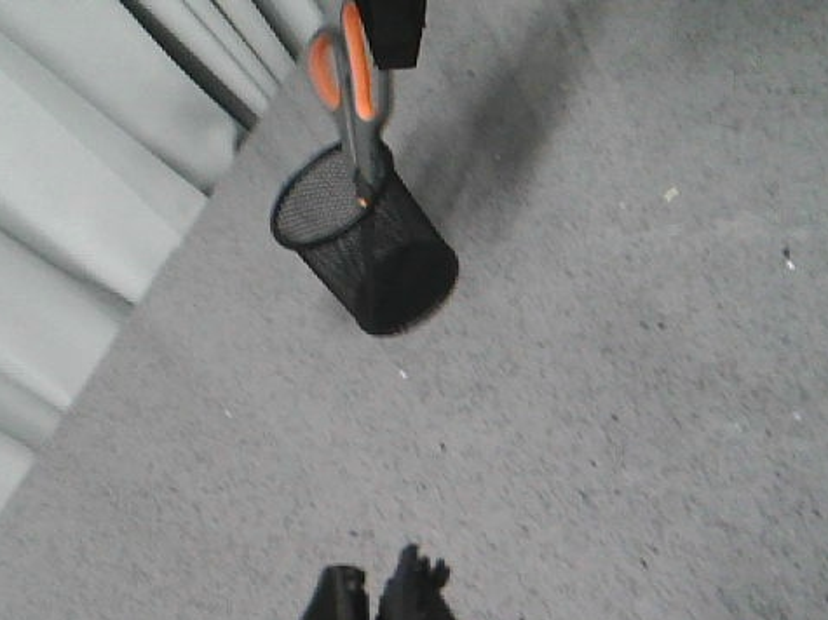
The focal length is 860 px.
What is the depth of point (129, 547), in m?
0.58
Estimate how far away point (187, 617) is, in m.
0.52
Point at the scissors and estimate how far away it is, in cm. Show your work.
Position in the image: (352, 87)
Edges: (331, 113), (391, 89)
Apparent size = sqrt((391 - 331)^2 + (113 - 89)^2) = 65 px
True size: about 3.8 cm
Distance = focal length * true size / apparent size = 860 * 3.8 / 65 = 50.3 cm
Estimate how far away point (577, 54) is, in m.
0.64
